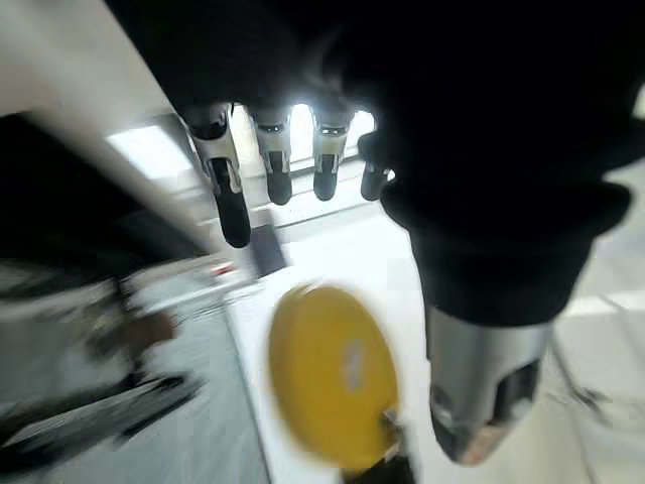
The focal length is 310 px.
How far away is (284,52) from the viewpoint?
0.239 ft

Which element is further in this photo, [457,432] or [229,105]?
[457,432]

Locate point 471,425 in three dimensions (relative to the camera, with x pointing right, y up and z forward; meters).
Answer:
(0.053, -0.062, 0.117)

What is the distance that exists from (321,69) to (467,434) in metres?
0.134

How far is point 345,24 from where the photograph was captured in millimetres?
62

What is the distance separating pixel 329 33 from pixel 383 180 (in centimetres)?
10.8

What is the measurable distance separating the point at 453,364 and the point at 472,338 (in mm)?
16

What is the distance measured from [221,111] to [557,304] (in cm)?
10.9

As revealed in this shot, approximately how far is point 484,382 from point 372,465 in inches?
8.53

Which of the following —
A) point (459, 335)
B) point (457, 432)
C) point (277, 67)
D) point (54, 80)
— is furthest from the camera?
point (54, 80)

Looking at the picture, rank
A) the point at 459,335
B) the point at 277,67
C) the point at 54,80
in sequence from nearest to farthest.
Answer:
the point at 277,67, the point at 459,335, the point at 54,80

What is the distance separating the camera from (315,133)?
145 mm

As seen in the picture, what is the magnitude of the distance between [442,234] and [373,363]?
10.09 inches

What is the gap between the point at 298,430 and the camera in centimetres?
24.3

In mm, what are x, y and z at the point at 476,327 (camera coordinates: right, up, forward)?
(44, -21, 95)

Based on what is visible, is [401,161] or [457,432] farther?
[457,432]

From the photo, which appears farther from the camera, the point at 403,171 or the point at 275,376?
the point at 275,376

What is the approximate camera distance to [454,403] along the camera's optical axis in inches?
4.62

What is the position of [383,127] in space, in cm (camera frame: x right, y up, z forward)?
(1.2, 3.0, 7.1)

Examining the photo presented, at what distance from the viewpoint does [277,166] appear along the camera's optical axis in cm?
18.7

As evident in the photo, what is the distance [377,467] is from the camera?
0.283 meters

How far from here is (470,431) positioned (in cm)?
11.9

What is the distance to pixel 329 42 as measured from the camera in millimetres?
67
